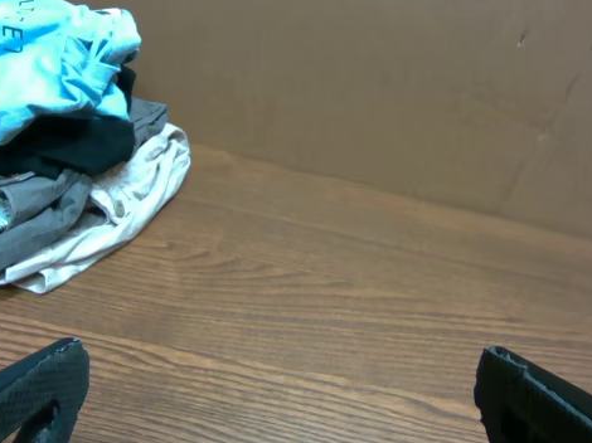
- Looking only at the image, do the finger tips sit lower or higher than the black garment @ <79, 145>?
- In the image, the finger tips appear lower than the black garment @ <79, 145>.
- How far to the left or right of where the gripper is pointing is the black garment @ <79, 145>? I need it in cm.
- The sideways correction needed to align the end effector with the black garment @ <79, 145> is 16.6 centimetres to the left.
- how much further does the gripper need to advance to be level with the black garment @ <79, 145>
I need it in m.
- Only counting the approach direction, the black garment @ <79, 145> is forward of the fingertip plane by 0.251 metres.
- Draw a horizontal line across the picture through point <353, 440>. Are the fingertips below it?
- No.
